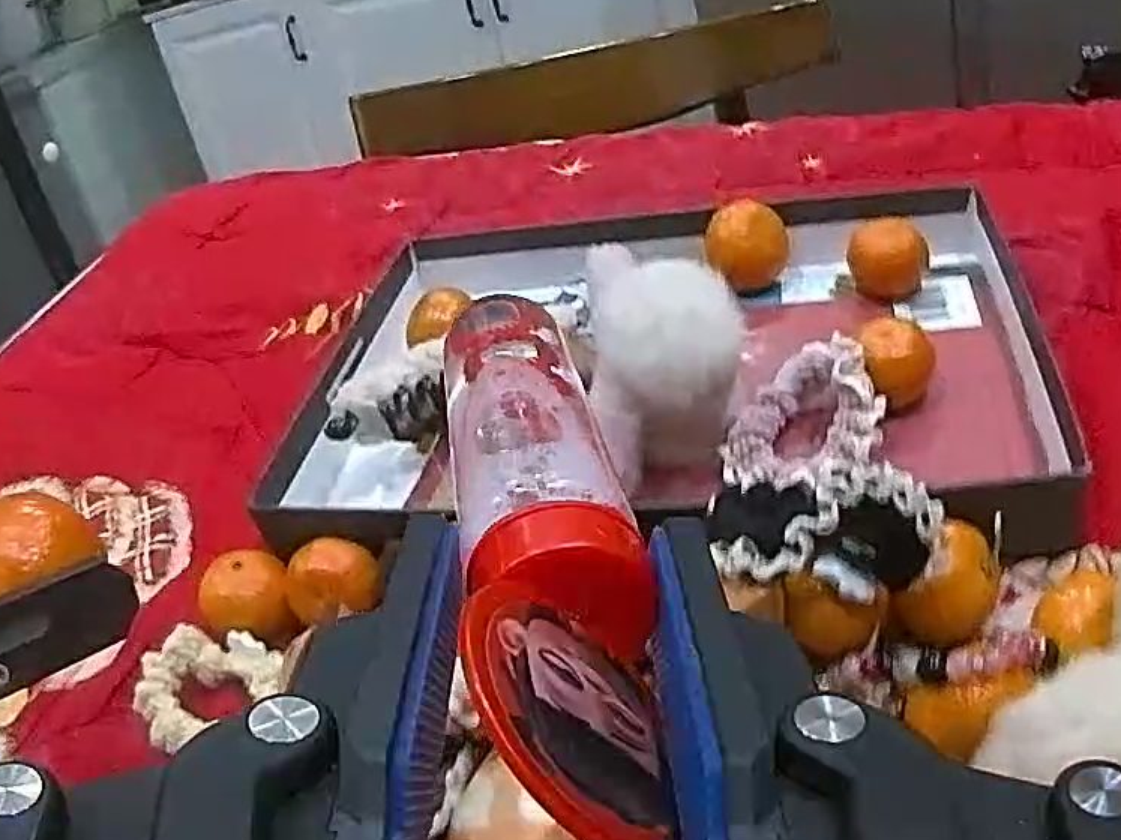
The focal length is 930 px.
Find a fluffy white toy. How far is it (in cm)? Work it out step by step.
Location: (667, 321)
Edges: (663, 259), (671, 464)
Span in pixels = √((671 − 663)² + (464 − 259)²) = 205 px
True span ≈ 7.8 cm
Distance from the camera = focal length × true span ÷ span in pixels = 930 × 7.8 ÷ 205 = 35.4 cm
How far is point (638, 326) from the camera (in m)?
0.33
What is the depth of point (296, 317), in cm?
55.5
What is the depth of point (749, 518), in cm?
26.2
